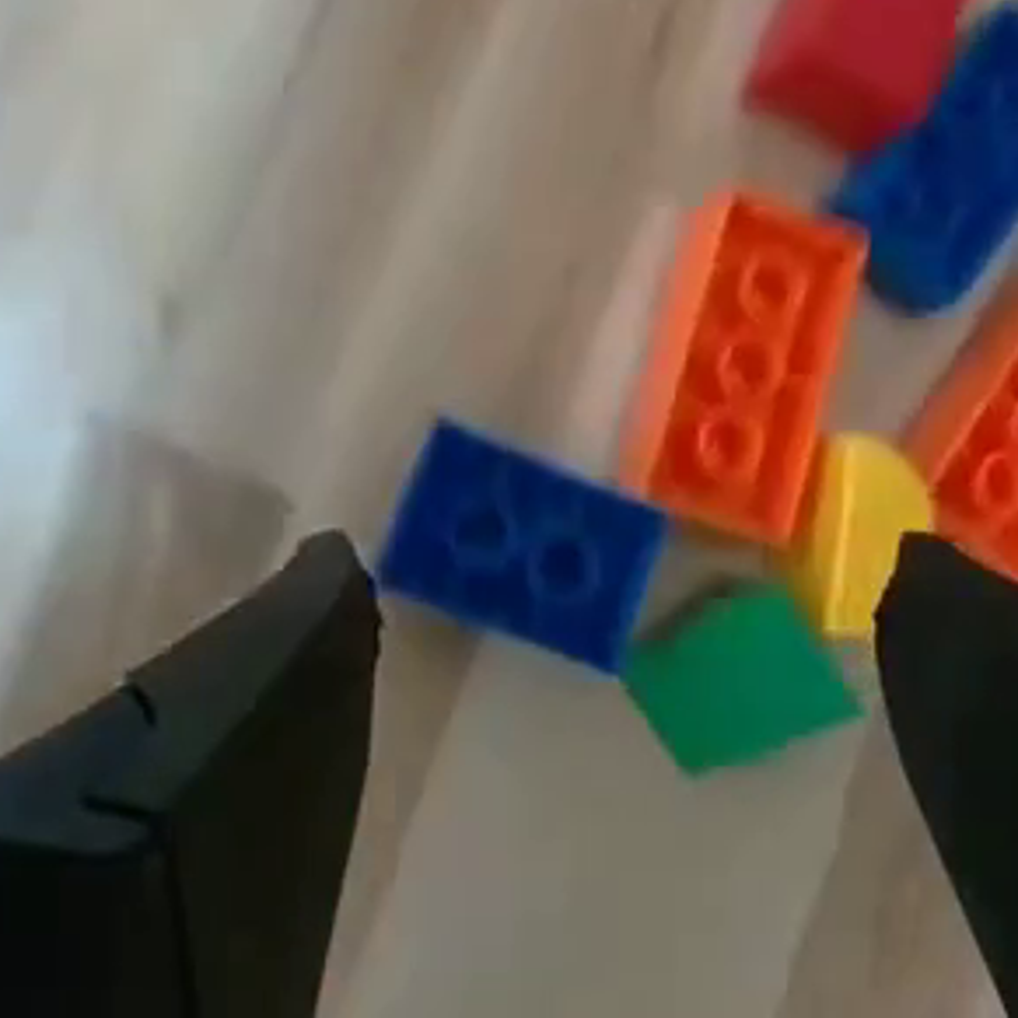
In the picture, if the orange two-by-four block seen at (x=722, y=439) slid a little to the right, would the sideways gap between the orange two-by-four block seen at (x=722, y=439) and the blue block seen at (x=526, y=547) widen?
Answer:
yes
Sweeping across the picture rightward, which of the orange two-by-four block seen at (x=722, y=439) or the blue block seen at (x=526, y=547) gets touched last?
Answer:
the orange two-by-four block
